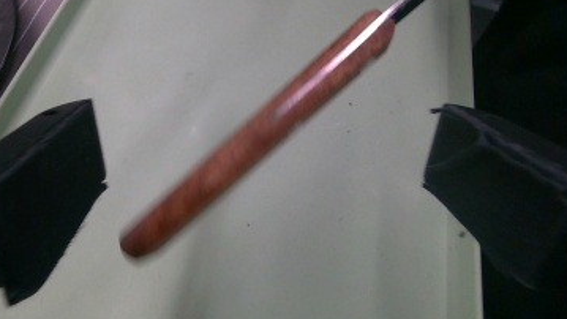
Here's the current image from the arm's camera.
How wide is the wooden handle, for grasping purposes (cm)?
1
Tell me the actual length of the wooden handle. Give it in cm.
10
